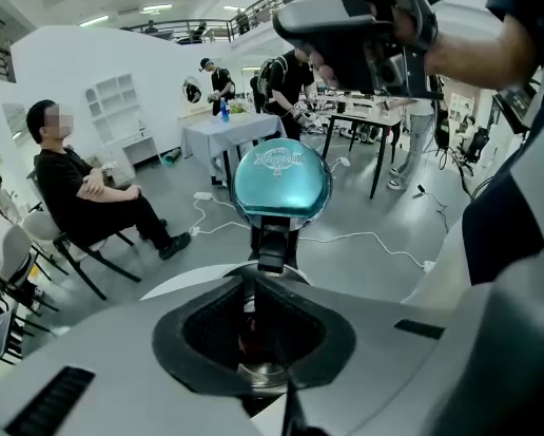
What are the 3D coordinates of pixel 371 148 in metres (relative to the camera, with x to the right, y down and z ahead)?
(1.955, -1.276, 2.709)

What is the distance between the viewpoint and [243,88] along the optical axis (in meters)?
5.378

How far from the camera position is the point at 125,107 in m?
1.922

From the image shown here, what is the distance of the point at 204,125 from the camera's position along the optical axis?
1.318 metres

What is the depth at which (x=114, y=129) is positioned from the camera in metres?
1.959

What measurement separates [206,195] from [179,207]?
361 mm

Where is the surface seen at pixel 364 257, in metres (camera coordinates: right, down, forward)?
(0.734, 0.317, 1.210)

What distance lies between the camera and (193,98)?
9.807 ft

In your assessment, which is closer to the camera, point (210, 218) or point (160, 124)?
point (210, 218)

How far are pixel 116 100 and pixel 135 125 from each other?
25.90 inches

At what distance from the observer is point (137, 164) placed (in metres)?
2.864

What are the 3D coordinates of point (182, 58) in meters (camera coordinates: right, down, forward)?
(-1.998, -3.774, 2.317)

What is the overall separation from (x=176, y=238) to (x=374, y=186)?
2071 millimetres

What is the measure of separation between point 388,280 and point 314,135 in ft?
10.277

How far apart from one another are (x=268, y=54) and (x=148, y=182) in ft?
19.957

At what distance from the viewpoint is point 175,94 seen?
2613 mm

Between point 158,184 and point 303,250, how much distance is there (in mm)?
2439

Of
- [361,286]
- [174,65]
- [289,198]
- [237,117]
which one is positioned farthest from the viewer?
[174,65]

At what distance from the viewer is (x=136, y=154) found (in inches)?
102.41

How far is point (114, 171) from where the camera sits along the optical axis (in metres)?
2.200

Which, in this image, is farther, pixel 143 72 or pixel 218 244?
pixel 143 72

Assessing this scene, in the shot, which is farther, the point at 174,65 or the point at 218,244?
the point at 174,65

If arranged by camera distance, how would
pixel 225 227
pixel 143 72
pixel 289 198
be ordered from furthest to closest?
pixel 143 72 > pixel 225 227 > pixel 289 198
